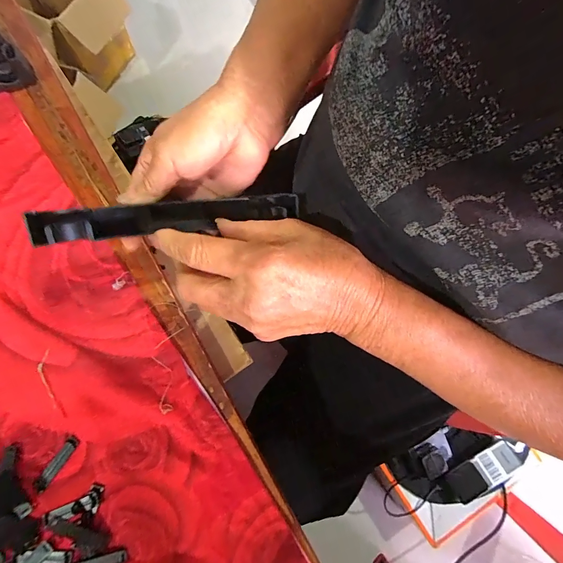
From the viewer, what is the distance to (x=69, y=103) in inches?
14.43

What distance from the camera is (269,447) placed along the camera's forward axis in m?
0.358

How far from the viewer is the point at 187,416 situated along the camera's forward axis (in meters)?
0.273

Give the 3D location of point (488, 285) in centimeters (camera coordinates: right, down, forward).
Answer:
(12.2, 0.2, 18.6)

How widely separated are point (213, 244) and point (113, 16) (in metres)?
0.967

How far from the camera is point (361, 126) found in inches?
7.69

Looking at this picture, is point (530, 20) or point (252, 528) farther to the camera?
point (252, 528)

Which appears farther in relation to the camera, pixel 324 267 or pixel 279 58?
pixel 279 58

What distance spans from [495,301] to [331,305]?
0.096 metres

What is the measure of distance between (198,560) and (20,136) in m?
0.445

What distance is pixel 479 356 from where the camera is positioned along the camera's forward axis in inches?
7.73

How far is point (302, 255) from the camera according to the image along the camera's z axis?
19.2 centimetres

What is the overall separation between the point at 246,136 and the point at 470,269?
0.576 ft

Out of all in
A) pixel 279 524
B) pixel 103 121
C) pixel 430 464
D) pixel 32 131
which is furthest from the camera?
pixel 103 121

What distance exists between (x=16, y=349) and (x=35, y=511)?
0.439 ft

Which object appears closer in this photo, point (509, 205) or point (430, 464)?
point (509, 205)

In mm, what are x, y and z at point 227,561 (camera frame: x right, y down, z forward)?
(-43, 221, 250)

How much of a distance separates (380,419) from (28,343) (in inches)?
14.02

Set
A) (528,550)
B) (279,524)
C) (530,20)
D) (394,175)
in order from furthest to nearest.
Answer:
(528,550) > (279,524) > (394,175) > (530,20)

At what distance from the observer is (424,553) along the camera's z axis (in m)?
0.669

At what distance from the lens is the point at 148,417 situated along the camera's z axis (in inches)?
10.84

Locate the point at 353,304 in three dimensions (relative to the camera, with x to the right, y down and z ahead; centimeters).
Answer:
(4.6, 1.4, 20.1)

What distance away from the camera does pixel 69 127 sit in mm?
354
